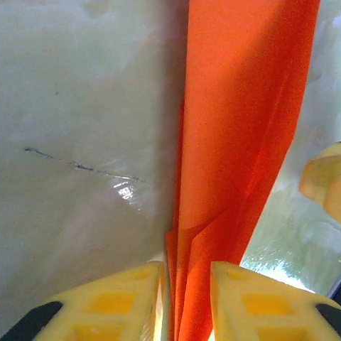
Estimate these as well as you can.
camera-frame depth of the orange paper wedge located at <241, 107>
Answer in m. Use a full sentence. Relative to the camera, the orange paper wedge located at <241, 107> sits at a depth of 0.110 m.
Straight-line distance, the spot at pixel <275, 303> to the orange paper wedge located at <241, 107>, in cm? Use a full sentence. The actual distance between the spot at pixel <275, 303> and the orange paper wedge located at <241, 107> is close to 7.2 cm.
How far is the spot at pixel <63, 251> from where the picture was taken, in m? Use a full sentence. The spot at pixel <63, 251> is at a depth of 0.077 m.
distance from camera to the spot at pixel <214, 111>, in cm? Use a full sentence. The depth of the spot at pixel <214, 111> is 10.1 cm.
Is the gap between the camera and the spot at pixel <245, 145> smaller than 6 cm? nope
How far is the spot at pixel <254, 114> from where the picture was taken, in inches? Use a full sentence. The spot at pixel <254, 114> appears at a camera distance of 4.6 in.
